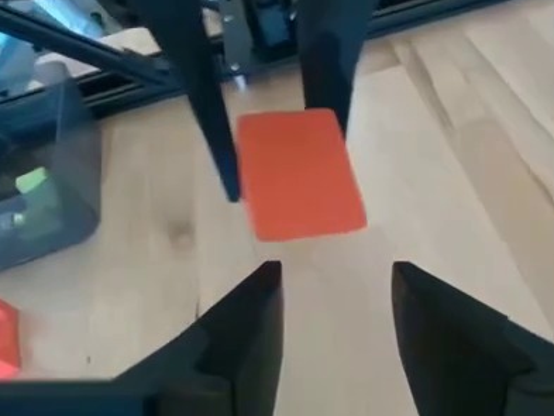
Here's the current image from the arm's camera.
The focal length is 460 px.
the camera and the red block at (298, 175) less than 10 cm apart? No.
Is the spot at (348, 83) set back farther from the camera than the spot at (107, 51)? No.
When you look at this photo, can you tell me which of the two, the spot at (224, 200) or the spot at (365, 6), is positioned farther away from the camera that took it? The spot at (224, 200).
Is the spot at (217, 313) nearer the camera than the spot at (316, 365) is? Yes.
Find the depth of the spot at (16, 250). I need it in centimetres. 41.2 cm.
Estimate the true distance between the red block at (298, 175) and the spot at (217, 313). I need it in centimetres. 5.7 cm.
